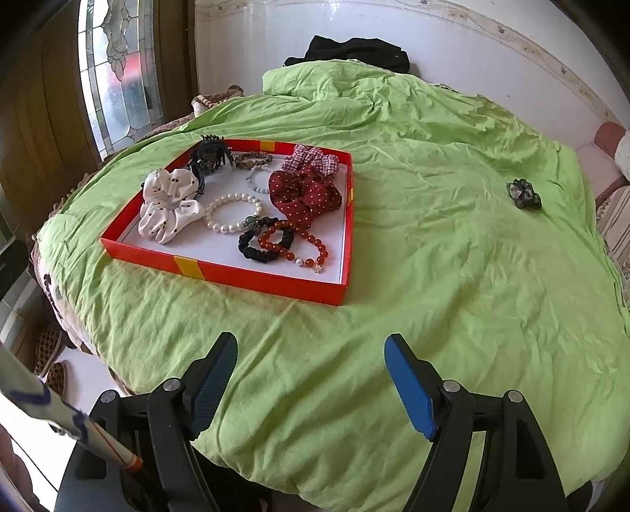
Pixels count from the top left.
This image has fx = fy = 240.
(1) How far back from the lens is the point at <210, 324>? Answer in a sentence.
Solution: From the viewpoint of this photo, the point at <210, 324> is 17.4 cm away.
(2) Calculate the distance from the point at <406, 201> to the point at <486, 352>. Answer in a sentence.
Solution: Measured in 3D, the distance from the point at <406, 201> to the point at <486, 352> is 23.5 cm.
(3) The point at <495, 226> and the point at <201, 396>: which of them is farther from the lens? Answer in a sentence.
Solution: Depth comparison of the point at <495, 226> and the point at <201, 396>: the farther is the point at <495, 226>.
